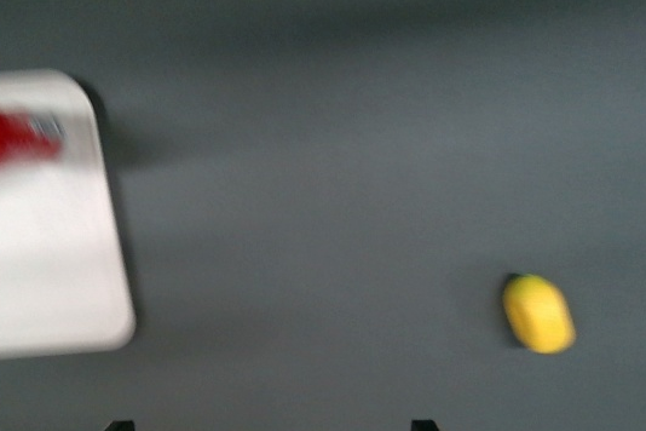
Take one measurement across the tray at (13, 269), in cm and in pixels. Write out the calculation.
Real size ~ 27.7 cm
Edges: (2, 74), (20, 354)
Size in the image = sqrt((20 - 2)**2 + (354 - 74)**2) = 281 px
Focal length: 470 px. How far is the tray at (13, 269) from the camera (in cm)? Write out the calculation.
Depth = focal length * real size / size in the image = 470 * 27.7 / 281 = 46.3 cm
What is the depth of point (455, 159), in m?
0.440
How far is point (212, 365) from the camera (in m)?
0.499
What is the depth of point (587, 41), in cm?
41.3
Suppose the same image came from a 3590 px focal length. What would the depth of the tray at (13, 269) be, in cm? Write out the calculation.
Depth = focal length * real size / size in the image = 3590 * 27.7 / 281 = 353.9 cm
